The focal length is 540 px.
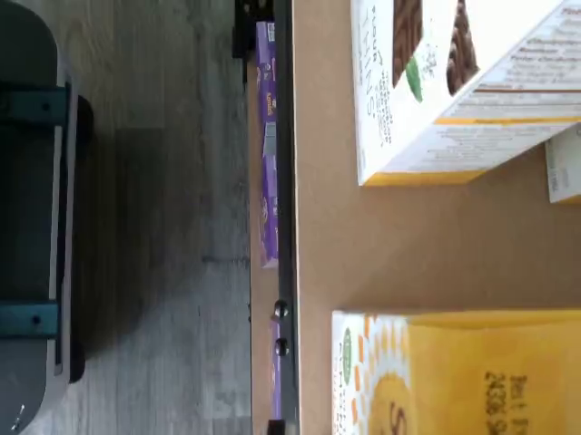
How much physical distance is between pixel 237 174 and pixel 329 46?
751mm

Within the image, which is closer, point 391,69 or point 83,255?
point 391,69

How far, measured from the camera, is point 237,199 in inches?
39.45

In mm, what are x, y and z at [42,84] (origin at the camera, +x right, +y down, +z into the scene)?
(-302, -168, 650)

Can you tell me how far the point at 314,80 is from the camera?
265 millimetres

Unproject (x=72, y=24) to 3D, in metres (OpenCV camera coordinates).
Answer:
(-0.417, -0.375, 1.016)

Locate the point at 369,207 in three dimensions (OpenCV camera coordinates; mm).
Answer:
(34, -9, 259)

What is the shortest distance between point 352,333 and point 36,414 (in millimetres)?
537

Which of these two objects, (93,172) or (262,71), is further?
(93,172)

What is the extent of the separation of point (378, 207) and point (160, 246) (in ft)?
2.52

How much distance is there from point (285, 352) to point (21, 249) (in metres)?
0.46

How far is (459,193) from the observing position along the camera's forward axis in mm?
264

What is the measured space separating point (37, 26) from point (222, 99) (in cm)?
40.7

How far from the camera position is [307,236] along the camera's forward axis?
255mm

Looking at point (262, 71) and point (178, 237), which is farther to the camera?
point (178, 237)

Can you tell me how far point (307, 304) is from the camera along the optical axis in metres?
0.25

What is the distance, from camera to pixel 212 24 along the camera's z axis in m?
1.04

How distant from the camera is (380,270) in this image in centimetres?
25.6

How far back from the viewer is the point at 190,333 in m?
0.96

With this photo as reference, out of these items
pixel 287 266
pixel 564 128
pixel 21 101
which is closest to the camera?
pixel 564 128

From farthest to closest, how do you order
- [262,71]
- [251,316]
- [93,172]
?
[93,172], [251,316], [262,71]

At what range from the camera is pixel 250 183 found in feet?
3.08

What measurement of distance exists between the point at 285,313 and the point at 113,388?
29.09 inches
